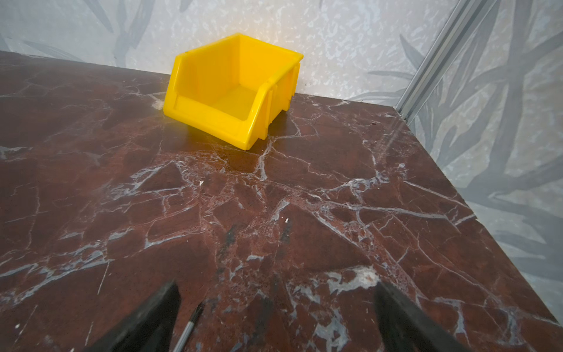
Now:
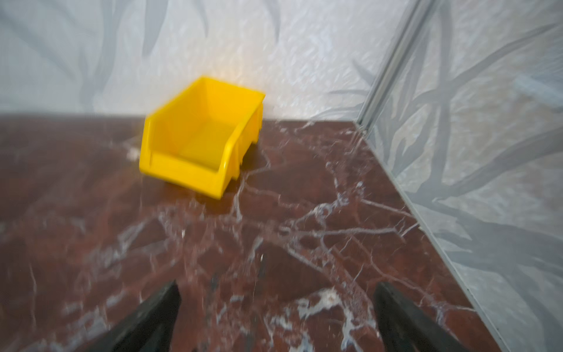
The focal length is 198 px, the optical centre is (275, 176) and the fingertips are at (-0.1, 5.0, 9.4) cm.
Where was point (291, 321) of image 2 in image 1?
[320, 294]
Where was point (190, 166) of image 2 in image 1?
[217, 112]
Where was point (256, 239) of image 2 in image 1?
[281, 201]
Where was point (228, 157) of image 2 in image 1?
[260, 104]
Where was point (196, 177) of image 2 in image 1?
[221, 124]
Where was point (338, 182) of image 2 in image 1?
[376, 160]
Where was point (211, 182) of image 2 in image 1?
[238, 130]
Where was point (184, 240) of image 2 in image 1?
[201, 189]
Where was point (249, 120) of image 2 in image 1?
[285, 76]
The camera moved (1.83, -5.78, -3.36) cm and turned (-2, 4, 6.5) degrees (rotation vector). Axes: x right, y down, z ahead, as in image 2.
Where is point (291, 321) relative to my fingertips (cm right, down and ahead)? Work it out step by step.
In image 1: (320, 294)
Lens distortion: small, but non-square pixels can throw off triangulation
Depth ≈ 20.5 cm
Right of the camera ≈ 1.7 cm
Down from the camera ≈ 14.0 cm
Offset = (right, down, depth) − fingertips = (1.7, 14.0, 20.5) − (-0.1, 5.0, 9.4) = (1.8, 9.0, 11.1) cm
Between the fingers? no
